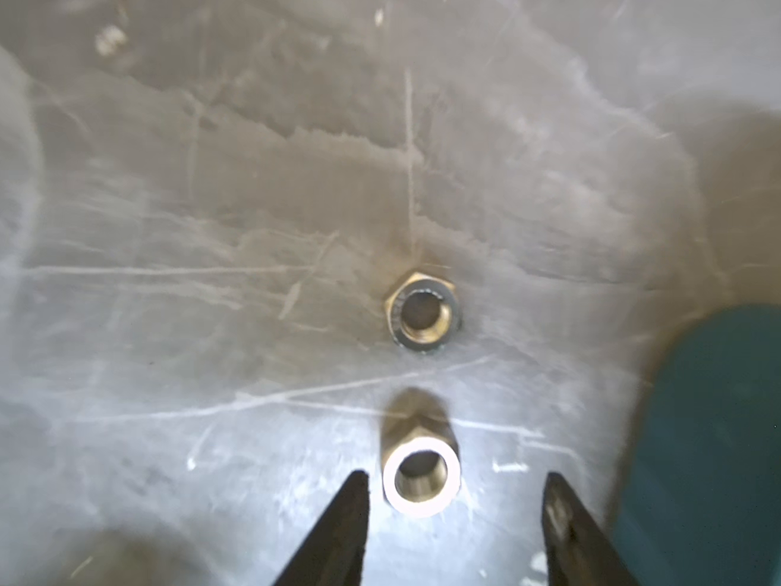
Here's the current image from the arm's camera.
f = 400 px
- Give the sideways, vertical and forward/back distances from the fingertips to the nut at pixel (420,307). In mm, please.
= 9 left, then 22 up, then 44 forward
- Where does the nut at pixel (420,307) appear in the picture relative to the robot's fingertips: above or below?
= above
